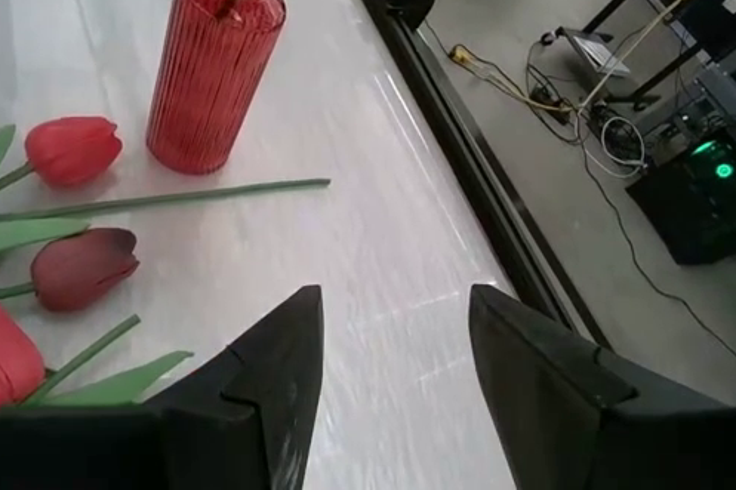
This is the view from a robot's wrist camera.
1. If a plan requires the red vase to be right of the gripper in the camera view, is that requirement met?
no
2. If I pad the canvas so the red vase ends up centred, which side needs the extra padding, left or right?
left
